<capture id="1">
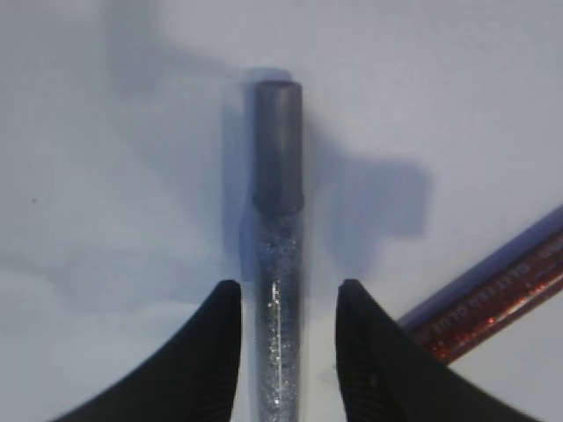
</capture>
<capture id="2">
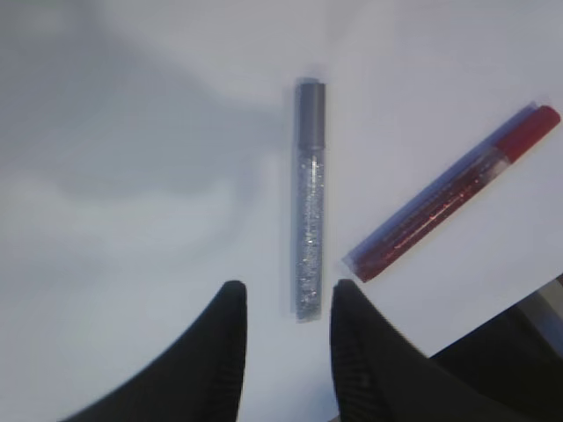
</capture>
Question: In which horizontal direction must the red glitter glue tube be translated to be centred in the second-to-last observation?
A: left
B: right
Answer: A: left

